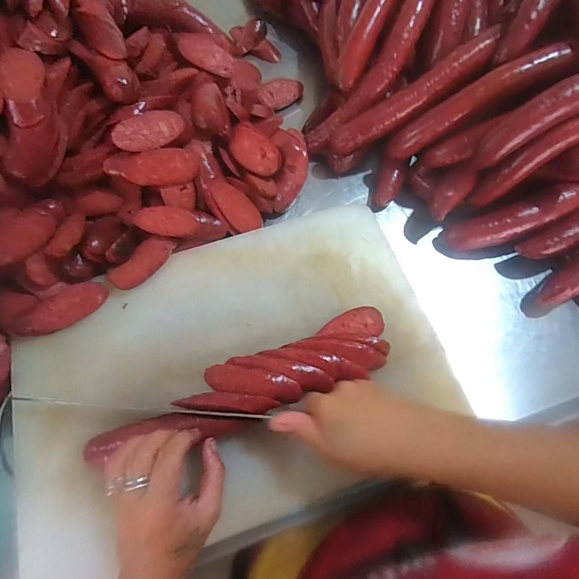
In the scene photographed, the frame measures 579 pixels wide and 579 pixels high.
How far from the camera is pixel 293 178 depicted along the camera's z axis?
457 millimetres

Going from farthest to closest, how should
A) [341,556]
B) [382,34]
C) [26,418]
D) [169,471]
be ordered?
[382,34]
[26,418]
[341,556]
[169,471]

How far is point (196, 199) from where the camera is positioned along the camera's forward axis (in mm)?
423

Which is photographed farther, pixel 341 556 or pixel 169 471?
pixel 341 556

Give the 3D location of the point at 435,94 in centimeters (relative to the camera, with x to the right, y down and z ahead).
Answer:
(17.6, -23.4, 41.2)

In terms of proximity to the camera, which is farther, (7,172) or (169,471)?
(7,172)

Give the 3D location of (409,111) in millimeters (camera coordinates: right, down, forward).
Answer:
(148, -218, 421)

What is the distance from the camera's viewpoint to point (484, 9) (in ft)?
1.446

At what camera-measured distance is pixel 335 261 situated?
16.05 inches

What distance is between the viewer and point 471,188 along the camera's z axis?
0.410 meters

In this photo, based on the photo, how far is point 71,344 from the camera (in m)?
0.366

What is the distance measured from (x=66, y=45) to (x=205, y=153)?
189 mm

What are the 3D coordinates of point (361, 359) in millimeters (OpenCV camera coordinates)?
(71, 70, 339)

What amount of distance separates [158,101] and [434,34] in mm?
357

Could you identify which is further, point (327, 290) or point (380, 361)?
point (327, 290)

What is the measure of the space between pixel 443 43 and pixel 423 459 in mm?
480

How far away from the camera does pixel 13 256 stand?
0.352m

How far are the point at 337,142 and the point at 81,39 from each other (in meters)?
0.325

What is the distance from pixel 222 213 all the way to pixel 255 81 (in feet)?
0.857

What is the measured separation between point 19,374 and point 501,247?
0.564 m

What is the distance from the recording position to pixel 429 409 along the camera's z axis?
266 millimetres

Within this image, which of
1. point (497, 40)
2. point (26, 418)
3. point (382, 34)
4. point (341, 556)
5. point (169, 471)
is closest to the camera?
point (169, 471)

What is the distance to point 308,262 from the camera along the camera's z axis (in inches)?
15.92
